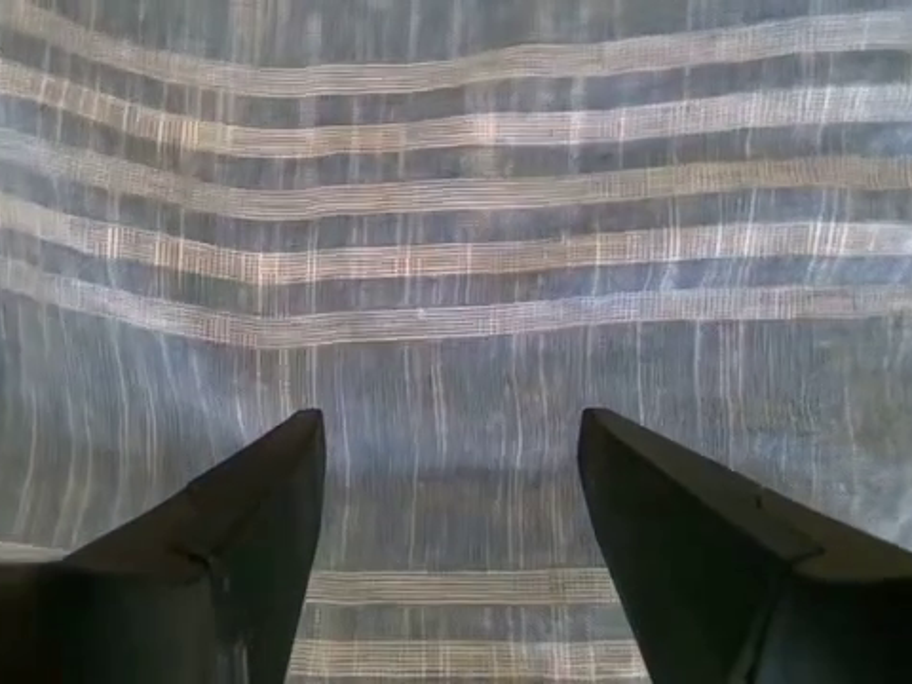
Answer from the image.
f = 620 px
To get the cloth at 449,219 straight ahead of the gripper, up or down in its camera view?
[a] up
[b] down
=> [a] up
Question for the scene: gripper goes 5 inches ahead in its facing direction — is the cloth at 449,219 still beyond it?
[a] No
[b] Yes
=> [a] No
